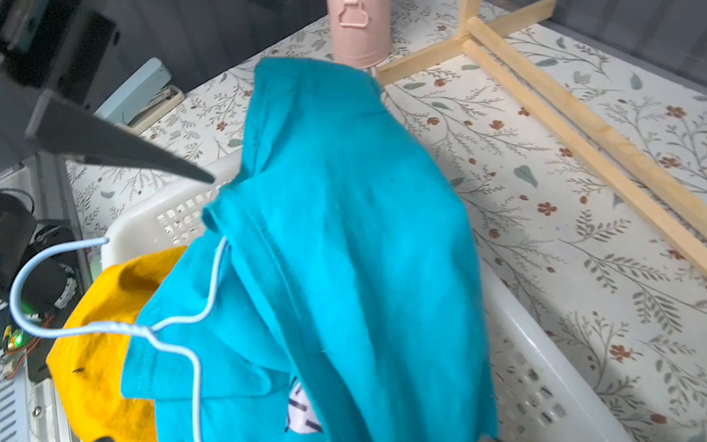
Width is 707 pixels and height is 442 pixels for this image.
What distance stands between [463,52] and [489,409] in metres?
0.50

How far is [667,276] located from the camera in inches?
14.21

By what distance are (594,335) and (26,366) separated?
0.56 meters

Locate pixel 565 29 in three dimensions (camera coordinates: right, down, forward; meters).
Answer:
(0.297, -0.252, 0.598)

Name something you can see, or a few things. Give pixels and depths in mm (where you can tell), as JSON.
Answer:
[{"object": "light blue wire hanger", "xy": [95, 326]}, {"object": "teal t-shirt", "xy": [347, 249], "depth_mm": 186}, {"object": "pink pen cup", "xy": [358, 20], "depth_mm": 525}, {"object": "white laundry basket", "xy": [555, 373], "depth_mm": 220}, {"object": "yellow t-shirt", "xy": [101, 385], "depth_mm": 213}]

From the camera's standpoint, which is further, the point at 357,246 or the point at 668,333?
the point at 668,333

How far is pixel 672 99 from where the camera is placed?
481 mm

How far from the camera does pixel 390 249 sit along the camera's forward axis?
208 millimetres

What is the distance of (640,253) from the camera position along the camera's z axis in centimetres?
37.5

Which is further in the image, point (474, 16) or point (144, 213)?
point (474, 16)

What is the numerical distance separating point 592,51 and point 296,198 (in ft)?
1.72

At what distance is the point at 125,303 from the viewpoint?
0.813 feet

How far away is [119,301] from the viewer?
0.802 feet

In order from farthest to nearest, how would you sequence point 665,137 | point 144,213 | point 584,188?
point 665,137, point 584,188, point 144,213

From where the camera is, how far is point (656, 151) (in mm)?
442

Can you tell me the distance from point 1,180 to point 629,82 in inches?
35.57

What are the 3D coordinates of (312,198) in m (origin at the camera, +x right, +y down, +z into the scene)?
(-0.024, -0.011, 0.196)

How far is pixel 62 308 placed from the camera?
36.6 centimetres
